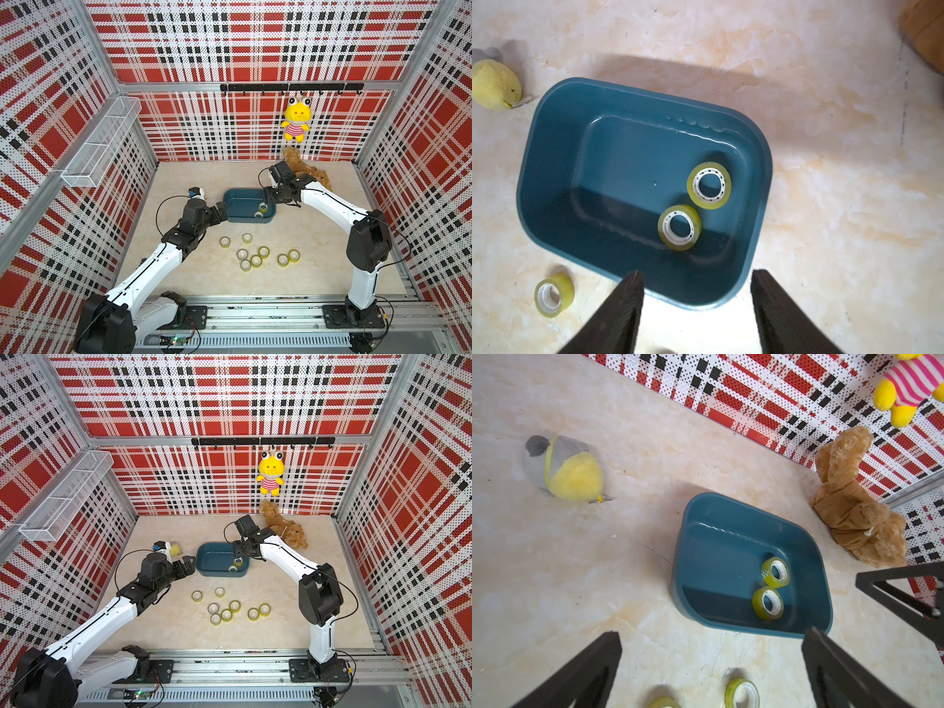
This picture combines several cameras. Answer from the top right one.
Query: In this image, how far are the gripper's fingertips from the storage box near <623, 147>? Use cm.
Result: 20.6 centimetres
